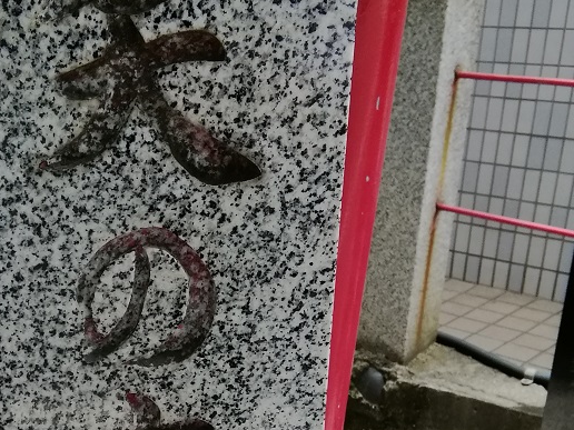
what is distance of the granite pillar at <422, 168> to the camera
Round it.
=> Approx. 2.5 meters.
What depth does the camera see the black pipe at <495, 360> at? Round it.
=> Approx. 2.7 meters.
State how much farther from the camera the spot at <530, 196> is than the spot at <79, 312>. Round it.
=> Approx. 2.2 meters.
